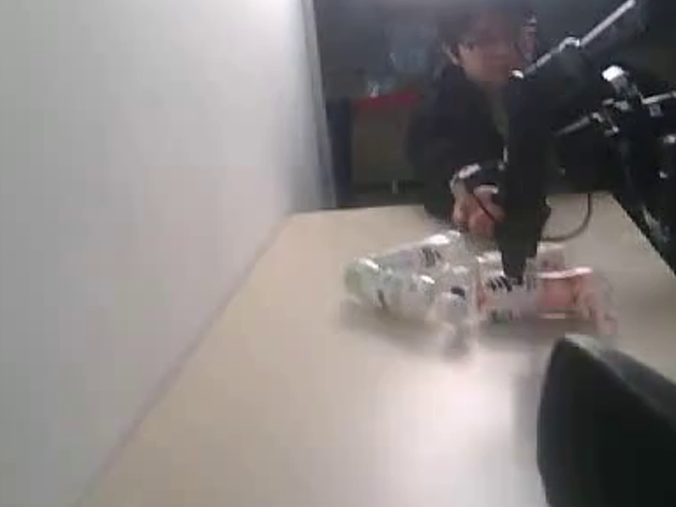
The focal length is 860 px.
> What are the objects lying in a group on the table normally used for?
Holding drinks
> Give me the range from the camera to the point at (46, 411). (Unit: meters) Round it. Just the number.
0.8
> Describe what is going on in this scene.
A black robot arm reaches down to a group of clear bottles lying on a light-coloured table. A person in dark clothing is behind the table, and a plain pale wall runs along the left side. The picture is somewhat blurry.
> Which of the two, the point at (453, 215) or the point at (43, 372), is further from the camera?
point at (453, 215)
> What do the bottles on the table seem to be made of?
Clear plastic
